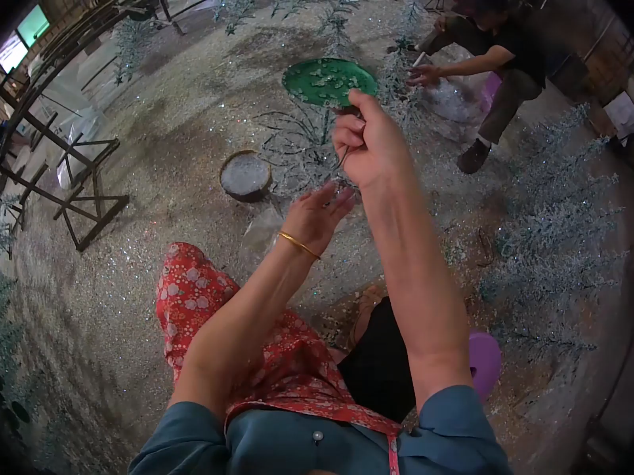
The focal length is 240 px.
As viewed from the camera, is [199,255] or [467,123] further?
[467,123]

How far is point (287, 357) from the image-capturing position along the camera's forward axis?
0.383 m

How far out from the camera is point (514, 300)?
1.877 feet

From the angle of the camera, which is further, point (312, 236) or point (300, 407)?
point (312, 236)

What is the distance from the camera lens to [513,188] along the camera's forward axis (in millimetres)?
821

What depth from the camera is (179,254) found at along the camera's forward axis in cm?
34.3

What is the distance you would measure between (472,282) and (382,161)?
79.8cm

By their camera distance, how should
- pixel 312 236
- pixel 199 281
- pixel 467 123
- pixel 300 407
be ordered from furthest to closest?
1. pixel 467 123
2. pixel 199 281
3. pixel 312 236
4. pixel 300 407

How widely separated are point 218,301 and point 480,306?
874 mm

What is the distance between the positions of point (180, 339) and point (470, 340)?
2.082 feet

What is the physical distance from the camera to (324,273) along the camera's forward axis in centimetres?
78.2

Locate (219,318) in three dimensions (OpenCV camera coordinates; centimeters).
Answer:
(-12.3, 10.2, 27.6)

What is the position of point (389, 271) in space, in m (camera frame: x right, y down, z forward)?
(0.075, 0.035, 0.241)

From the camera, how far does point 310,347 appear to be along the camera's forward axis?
39.4 cm

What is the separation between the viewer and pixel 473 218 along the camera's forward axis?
2.669ft

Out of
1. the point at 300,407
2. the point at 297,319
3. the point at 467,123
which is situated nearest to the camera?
the point at 300,407

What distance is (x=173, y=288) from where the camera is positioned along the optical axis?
32.2 cm

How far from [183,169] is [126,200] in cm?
31.5

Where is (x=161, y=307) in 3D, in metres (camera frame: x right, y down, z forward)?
(-0.248, 0.112, 0.320)

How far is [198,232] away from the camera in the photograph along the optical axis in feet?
2.649

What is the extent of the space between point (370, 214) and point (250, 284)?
165 millimetres

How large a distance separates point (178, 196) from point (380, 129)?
2.900 ft

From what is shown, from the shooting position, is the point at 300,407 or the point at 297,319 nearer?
the point at 300,407
